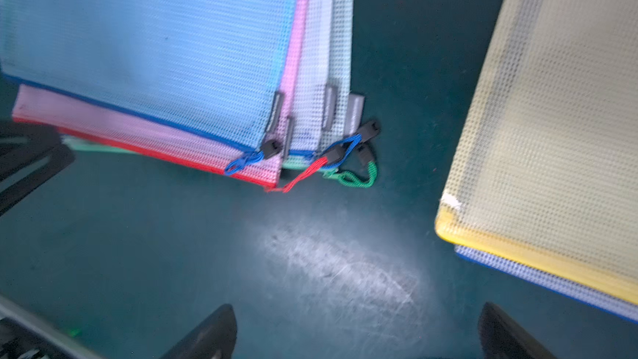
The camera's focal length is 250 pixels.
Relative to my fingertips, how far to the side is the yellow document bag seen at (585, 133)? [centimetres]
16cm right
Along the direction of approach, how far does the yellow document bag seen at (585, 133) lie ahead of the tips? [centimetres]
11cm
